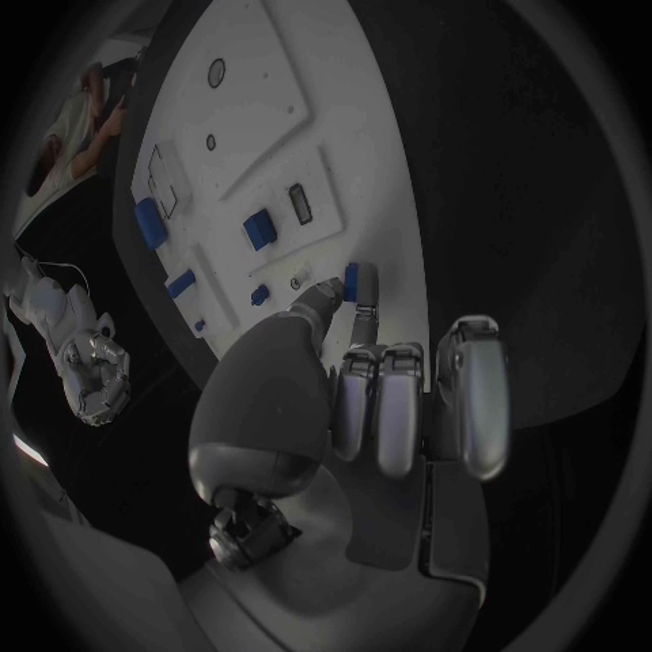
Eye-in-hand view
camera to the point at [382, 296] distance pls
roughly 5.8 inches

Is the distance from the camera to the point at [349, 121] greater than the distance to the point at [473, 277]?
no

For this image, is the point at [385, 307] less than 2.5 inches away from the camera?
no

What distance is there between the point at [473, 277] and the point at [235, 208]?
roughly 7.9 inches

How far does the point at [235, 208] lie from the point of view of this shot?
roughly 5.4 inches

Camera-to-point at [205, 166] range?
roughly 4.8 inches

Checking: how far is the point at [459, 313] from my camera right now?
roughly 5.2 inches

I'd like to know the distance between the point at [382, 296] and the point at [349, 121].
roughly 4.2 inches

